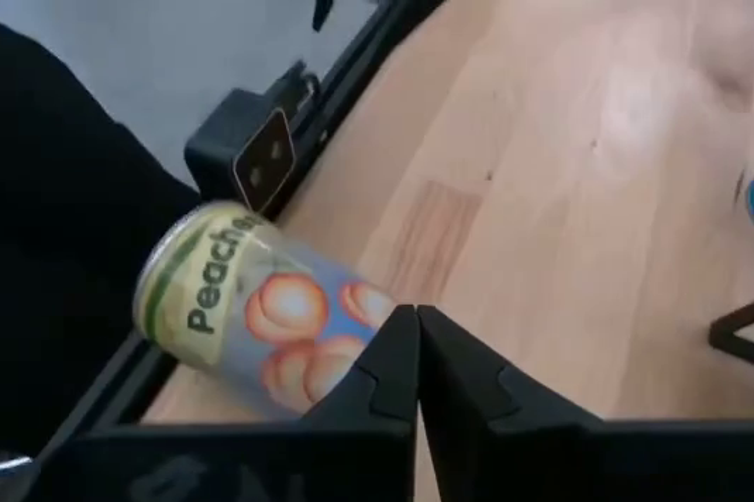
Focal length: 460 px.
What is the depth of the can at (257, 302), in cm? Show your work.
Actual size ≈ 5.8 cm
Opposite edges: (211, 372), (298, 242)
Apparent size = √((298 - 211)² + (372 - 242)²) = 156 px
Depth = focal length × actual size / apparent size = 460 × 5.8 / 156 = 17.1 cm
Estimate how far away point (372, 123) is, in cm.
28.4
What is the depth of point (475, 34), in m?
0.327
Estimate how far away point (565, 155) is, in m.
0.279
